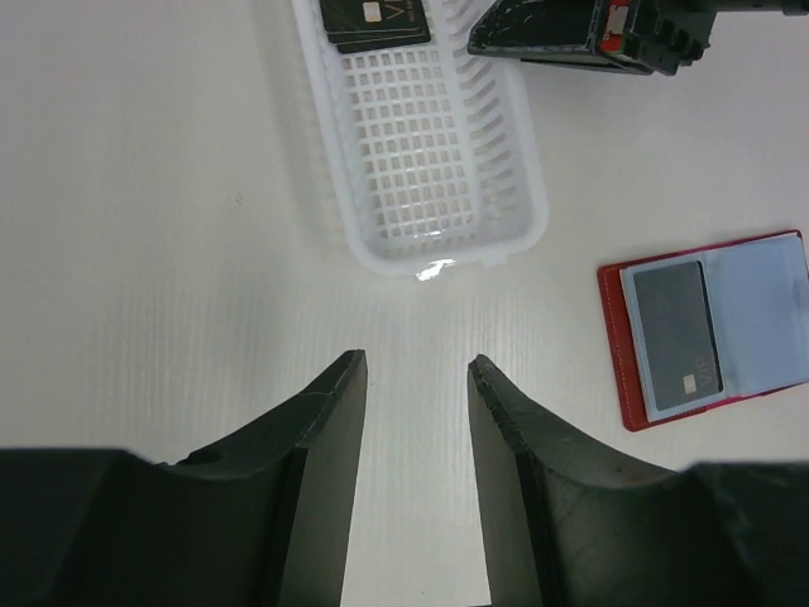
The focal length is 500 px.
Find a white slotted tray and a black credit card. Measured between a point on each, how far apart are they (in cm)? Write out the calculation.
White slotted tray: pixel (427, 127), depth ~ 28.2 cm
Black credit card: pixel (673, 296), depth ~ 30.6 cm
Difference in the image plane ~ 18.1 cm
Depth difference = 30.6 - 28.2 = 2.4 cm
Distance = sqrt(difference in the image plane**2 + depth difference**2) = sqrt(18.1**2 + 2.4**2) = 18.3 cm
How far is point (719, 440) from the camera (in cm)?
32.0
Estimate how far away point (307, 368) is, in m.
0.26
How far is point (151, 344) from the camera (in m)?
0.25
